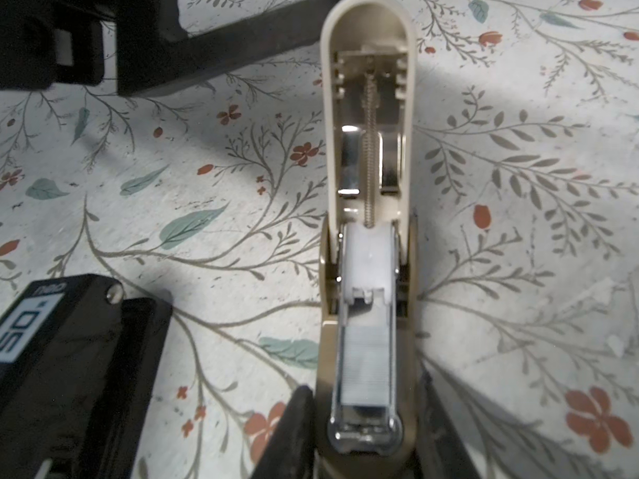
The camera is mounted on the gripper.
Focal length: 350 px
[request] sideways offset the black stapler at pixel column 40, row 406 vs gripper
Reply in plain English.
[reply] The arm's lateral step to align the jaws with the black stapler at pixel column 40, row 406 is 3.2 inches to the left.
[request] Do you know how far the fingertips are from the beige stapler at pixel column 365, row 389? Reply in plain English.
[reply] Distance from the fingertips to the beige stapler at pixel column 365, row 389: 0.6 inches.
